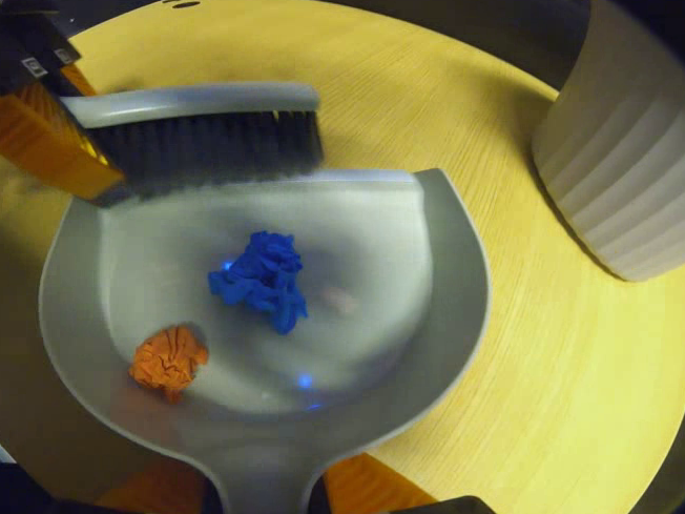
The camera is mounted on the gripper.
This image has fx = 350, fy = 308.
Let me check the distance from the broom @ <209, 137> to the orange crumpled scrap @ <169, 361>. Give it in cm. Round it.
12 cm

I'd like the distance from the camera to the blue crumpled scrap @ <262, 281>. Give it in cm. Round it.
15 cm

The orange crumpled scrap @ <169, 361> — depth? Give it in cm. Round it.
13 cm

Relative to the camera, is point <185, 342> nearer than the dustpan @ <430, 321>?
yes

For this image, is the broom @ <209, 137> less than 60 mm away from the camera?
no

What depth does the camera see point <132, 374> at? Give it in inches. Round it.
5 in

